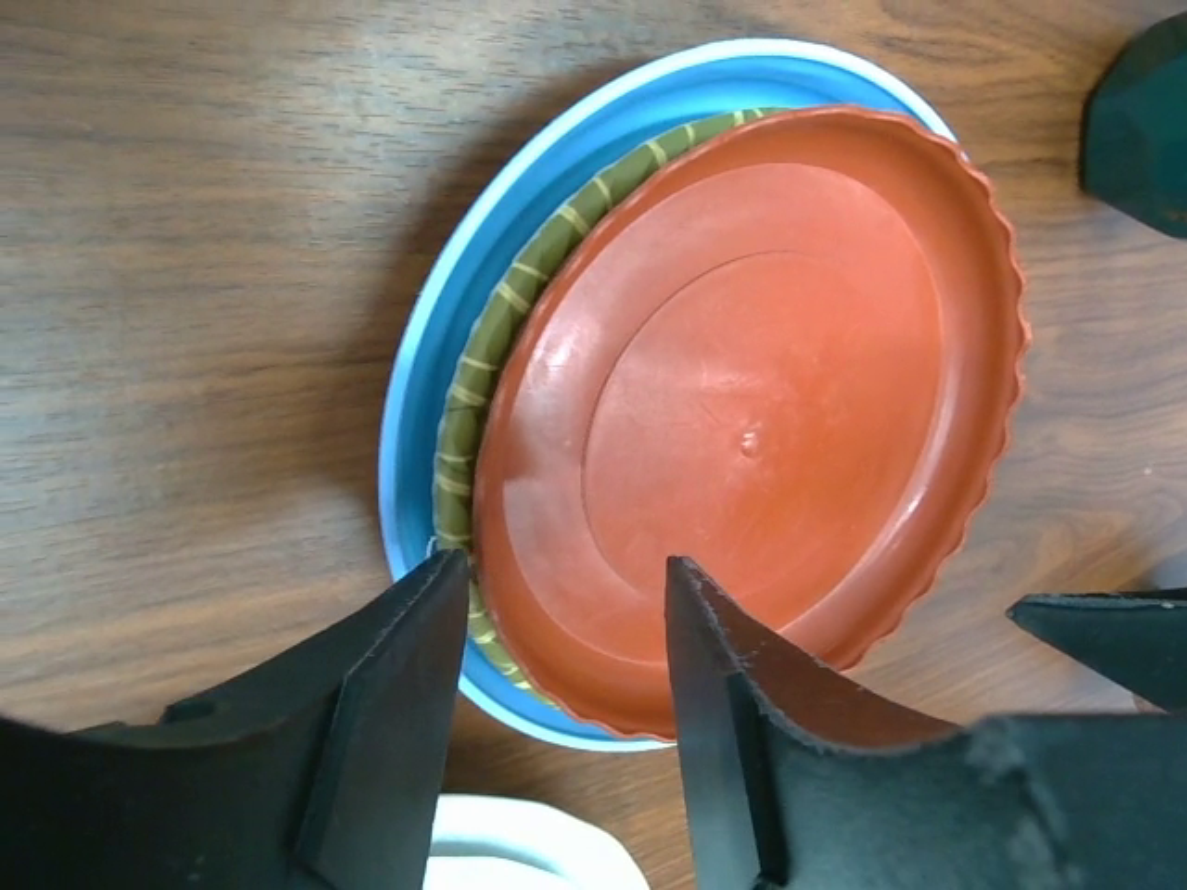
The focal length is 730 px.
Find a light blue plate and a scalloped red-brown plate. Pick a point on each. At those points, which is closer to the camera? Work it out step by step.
Light blue plate: at (727, 75), depth ≈ 15.7 cm
Scalloped red-brown plate: at (761, 384), depth ≈ 19.5 cm
Compare the depths: 15.7 < 19.5
Answer: light blue plate
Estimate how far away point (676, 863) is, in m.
0.301
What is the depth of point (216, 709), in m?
0.073
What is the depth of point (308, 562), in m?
0.183
